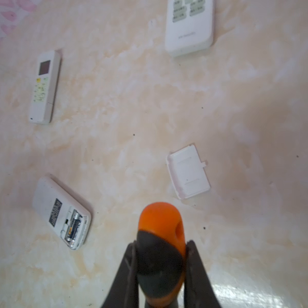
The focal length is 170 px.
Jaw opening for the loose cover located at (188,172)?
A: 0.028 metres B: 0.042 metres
B
